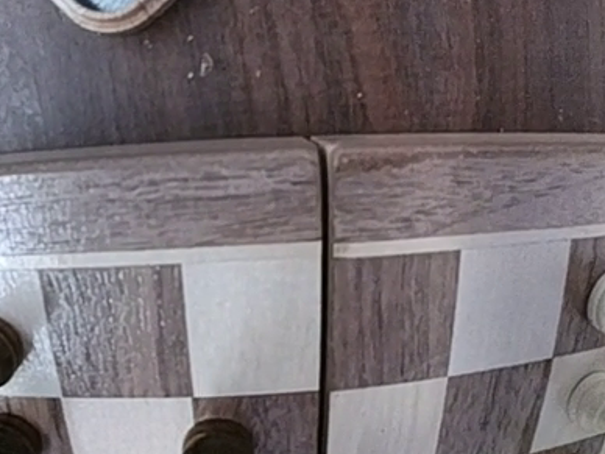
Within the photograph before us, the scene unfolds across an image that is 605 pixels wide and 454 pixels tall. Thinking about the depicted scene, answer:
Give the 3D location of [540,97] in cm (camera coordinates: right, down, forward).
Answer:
(6.5, -3.4, 13.0)

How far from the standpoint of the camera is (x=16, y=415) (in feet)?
0.34

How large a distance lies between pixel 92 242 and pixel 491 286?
85 mm

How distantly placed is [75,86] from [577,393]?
5.85 inches

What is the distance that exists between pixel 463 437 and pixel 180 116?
0.10m

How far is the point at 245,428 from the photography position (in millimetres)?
112

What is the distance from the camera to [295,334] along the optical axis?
0.11 m

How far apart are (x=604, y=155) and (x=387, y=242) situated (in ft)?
0.19

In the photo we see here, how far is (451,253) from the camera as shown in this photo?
0.356 ft

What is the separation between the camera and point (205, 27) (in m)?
0.11

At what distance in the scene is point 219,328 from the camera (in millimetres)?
105

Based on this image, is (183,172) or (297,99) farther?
(297,99)

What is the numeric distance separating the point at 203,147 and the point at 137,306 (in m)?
0.04

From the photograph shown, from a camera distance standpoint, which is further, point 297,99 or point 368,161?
point 297,99

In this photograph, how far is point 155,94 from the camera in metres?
0.12

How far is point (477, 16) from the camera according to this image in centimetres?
12.3

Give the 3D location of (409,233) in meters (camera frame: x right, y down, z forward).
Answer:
(0.022, 0.001, 0.106)

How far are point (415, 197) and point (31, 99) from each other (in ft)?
0.29

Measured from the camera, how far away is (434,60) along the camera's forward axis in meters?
0.12

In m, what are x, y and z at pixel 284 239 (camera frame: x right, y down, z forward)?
(-0.003, 0.002, 0.102)
